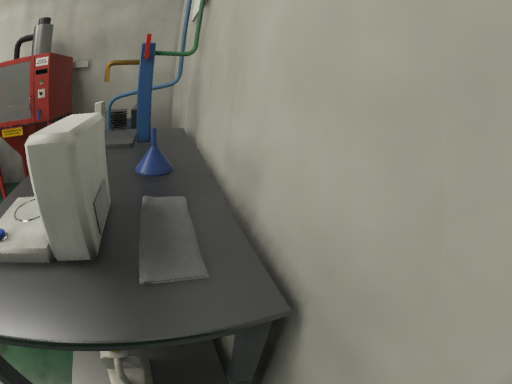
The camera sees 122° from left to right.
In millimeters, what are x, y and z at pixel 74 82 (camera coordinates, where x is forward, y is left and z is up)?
(1930, 1994, 1203)

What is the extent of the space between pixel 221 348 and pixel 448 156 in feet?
3.380

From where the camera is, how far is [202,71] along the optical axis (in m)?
0.874

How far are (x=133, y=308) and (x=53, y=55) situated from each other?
229.5 centimetres

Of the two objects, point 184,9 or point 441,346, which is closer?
point 441,346

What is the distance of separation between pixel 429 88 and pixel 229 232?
1.265 ft

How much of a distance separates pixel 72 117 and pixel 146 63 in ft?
2.030

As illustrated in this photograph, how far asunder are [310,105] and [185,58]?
1546mm

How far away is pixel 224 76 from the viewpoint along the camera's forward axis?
59.2 cm

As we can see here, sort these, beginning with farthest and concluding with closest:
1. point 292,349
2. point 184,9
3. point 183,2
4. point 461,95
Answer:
point 183,2
point 184,9
point 292,349
point 461,95

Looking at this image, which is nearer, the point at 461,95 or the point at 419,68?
the point at 461,95

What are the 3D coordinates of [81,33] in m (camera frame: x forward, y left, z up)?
(1.716, 1.882, 1.710)

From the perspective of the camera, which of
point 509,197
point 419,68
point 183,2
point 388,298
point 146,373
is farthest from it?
point 183,2

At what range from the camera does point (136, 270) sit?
0.313 m

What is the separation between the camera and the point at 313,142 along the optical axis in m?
0.273

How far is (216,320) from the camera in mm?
263

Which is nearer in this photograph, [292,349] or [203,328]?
[203,328]

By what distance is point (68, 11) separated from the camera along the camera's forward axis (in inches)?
59.61

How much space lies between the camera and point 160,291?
28.8cm

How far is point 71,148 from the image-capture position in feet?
0.759

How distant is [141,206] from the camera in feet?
1.564

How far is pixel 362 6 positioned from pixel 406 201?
0.624 ft

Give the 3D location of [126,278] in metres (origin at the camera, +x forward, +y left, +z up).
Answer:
(0.294, 0.184, -0.123)
